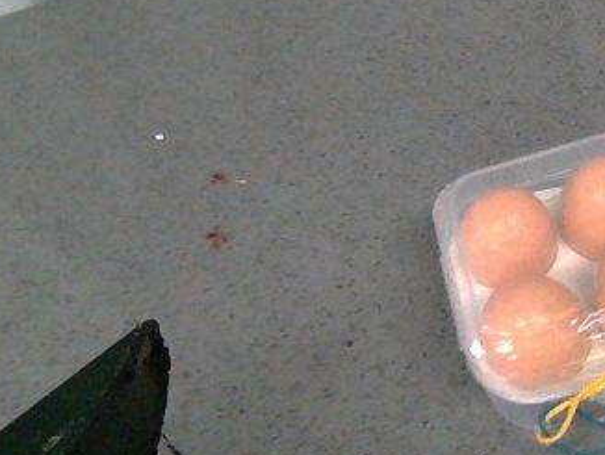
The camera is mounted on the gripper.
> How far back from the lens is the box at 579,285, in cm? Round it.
27 centimeters.
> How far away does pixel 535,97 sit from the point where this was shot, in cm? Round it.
41 centimeters.
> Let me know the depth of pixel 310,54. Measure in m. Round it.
0.51 meters.
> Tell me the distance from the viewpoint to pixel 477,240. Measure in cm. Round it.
29 centimeters.
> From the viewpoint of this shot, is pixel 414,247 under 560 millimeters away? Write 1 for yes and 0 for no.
1
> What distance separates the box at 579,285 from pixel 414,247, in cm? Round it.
11 centimeters.
